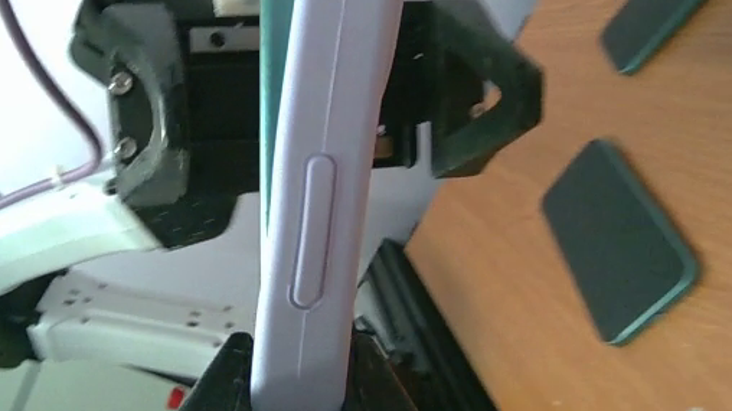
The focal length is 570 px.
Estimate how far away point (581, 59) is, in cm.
48.9
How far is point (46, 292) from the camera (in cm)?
46.3
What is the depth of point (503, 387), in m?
0.41
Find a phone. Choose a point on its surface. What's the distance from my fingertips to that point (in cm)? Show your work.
Where the fingertips would meet: pixel (302, 353), depth ≈ 9.6 cm
Phone: pixel (631, 264), depth ≈ 33.0 cm
Ahead = object depth - fingertip depth = 33.0 - 9.6 = 23.4 cm
Right of the fingertips ≈ 19.8 cm
Down from the fingertips ≈ 2.8 cm
Straight-line distance = sqrt(ahead^2 + right^2 + down^2) = sqrt(23.4^2 + 19.8^2 + 2.8^2) = 30.8 cm
